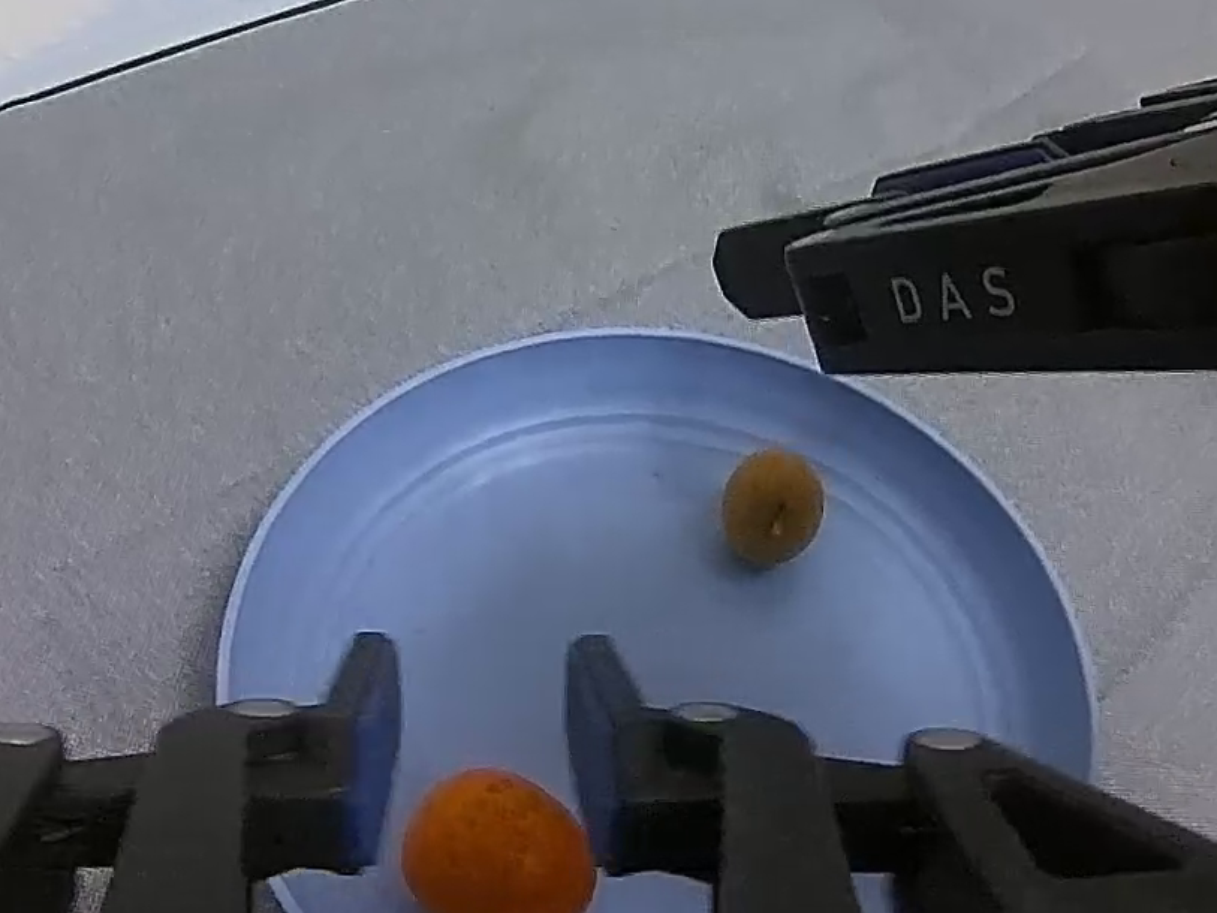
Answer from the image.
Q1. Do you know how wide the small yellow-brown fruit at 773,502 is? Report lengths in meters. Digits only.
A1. 0.026

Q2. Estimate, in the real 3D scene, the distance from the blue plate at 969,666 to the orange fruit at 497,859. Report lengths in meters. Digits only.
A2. 0.134

